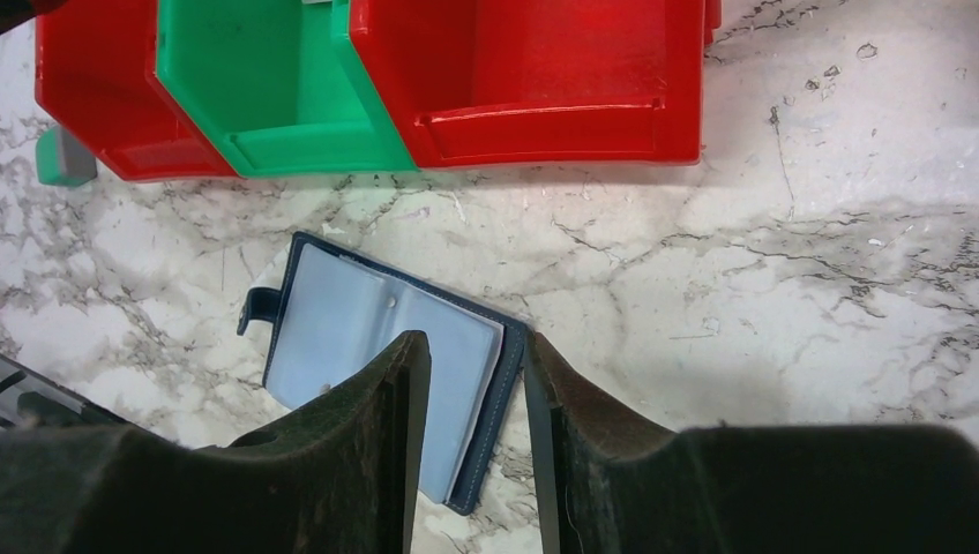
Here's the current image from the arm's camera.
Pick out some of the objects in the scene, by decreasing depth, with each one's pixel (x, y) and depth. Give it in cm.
- green and gray block: [61, 159], 38.9 cm
- red plastic bin: [95, 74], 30.7 cm
- black plastic part: [264, 304], 30.4 cm
- green plastic bin: [278, 87], 28.8 cm
- red plastic bin: [462, 82], 23.4 cm

